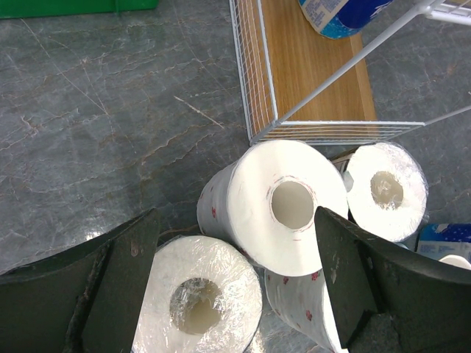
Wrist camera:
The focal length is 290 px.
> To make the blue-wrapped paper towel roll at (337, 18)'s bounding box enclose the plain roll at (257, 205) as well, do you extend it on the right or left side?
Left.
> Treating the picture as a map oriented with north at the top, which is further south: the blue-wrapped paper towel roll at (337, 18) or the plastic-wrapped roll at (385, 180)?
The plastic-wrapped roll.
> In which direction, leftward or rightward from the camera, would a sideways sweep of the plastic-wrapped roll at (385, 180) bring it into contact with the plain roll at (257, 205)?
Leftward.
